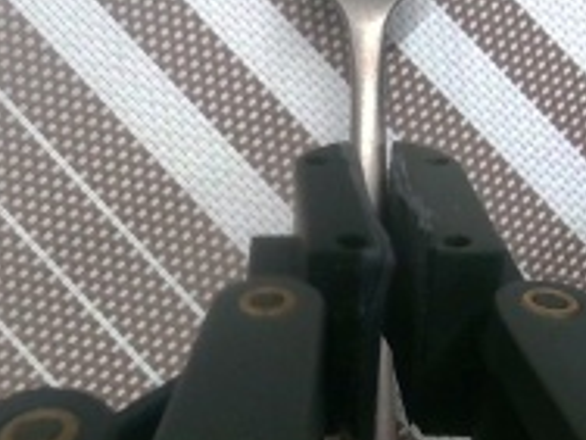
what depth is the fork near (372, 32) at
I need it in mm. Depth: 113 millimetres.
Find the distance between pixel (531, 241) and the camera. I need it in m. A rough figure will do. Roughly 0.12 metres.
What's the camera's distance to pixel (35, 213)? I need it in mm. It's about 114 millimetres away.
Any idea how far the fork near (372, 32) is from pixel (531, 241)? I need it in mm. Looks like 45 millimetres.
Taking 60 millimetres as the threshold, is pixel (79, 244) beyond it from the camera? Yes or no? Yes.
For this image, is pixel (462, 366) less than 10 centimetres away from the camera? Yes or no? Yes.
